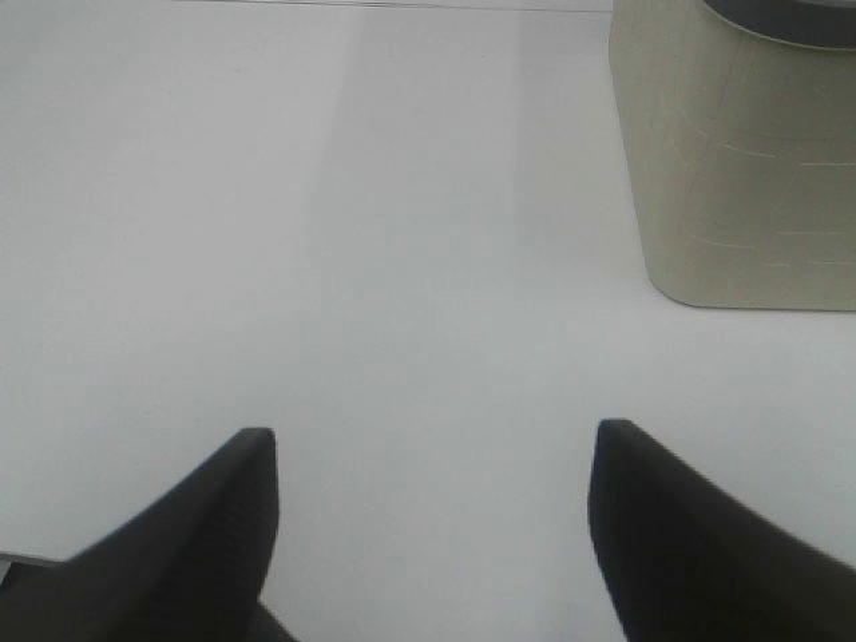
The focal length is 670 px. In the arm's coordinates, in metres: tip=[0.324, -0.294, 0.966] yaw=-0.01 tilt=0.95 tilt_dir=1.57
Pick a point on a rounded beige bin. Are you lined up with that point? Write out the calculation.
Rounded beige bin: at (736, 161)
Going straight down, the gripper lands: below the image
Offset right in the image ≈ 0.151 m
Offset up in the image ≈ 0.195 m
Image right, in the arm's axes = (cos(yaw), sin(yaw)) = (cos(-0.01), sin(-0.01)) = (1.000, -0.010)
Image up, in the arm's axes = (-sin(yaw), cos(yaw)) = (0.010, 1.000)
Move = offset right · image right + offset up · image up = 0.151 · (1.000, -0.010) + 0.195 · (0.010, 1.000) = (0.153, 0.193) m
Target = tip + move = (0.324, -0.294) + (0.153, 0.193) = (0.477, -0.101) m
Length of the move = √(0.153² + 0.193²) = 0.246 m
Lined up (within 0.02 m)? 0.246 ≥ 0.02, so no
